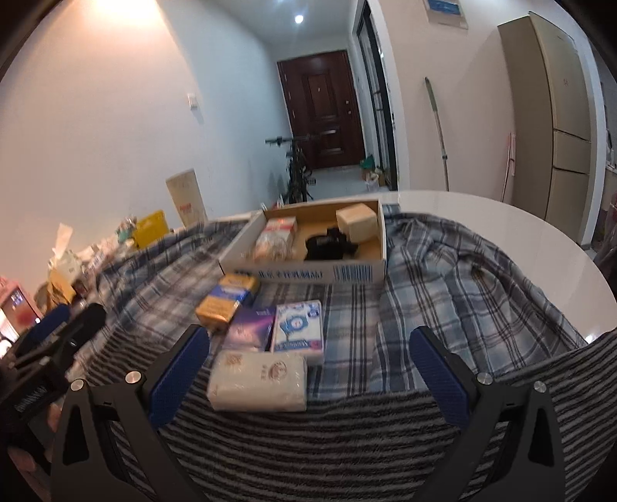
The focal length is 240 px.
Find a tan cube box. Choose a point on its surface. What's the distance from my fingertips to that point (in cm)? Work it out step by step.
Where the fingertips would meet: at (309, 323), depth ≈ 12.9 cm
Tan cube box: at (356, 220), depth ≈ 35.7 cm
Ahead = object depth - fingertip depth = 35.7 - 12.9 = 22.8 cm
Right of the fingertips ≈ 7.4 cm
Down from the fingertips ≈ -9.4 cm
Distance = √(ahead² + right² + down²) = √(22.8² + 7.4² + (-9.4)²) = 25.7 cm
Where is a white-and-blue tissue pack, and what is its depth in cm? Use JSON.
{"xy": [297, 326], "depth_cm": 23.0}
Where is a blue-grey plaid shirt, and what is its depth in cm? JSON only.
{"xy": [444, 294], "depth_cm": 24.0}
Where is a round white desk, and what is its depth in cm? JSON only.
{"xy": [501, 220], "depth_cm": 36.9}
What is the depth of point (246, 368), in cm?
17.1
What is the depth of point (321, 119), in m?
3.580
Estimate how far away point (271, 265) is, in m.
0.316
